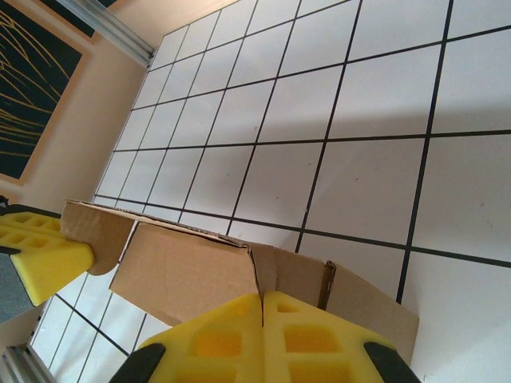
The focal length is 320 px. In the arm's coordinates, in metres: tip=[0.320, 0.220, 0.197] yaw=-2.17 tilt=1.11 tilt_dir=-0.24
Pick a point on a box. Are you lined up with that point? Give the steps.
Box: pixel (180, 270)
Going straight down, the gripper lands at: (413, 347)
Error right in the image ≈ -0.078 m
Error up in the image ≈ 0.034 m
Image right, in the arm's axes = (cos(yaw), sin(yaw)) = (cos(-2.17), sin(-2.17)) = (-0.564, -0.826)
Image up, in the arm's axes = (-sin(yaw), cos(yaw)) = (0.826, -0.564)
Move = error right × image right + error up × image up = -0.078 × (-0.564, -0.826) + 0.034 × (0.826, -0.564) = (0.072, 0.045) m
Goal = tip + move = (0.320, 0.220) + (0.072, 0.045) = (0.392, 0.265) m
Length of the move = √(0.072² + 0.045²) = 0.085 m
Lined up (within 0.02 m)? 0.085 ≥ 0.02, so no
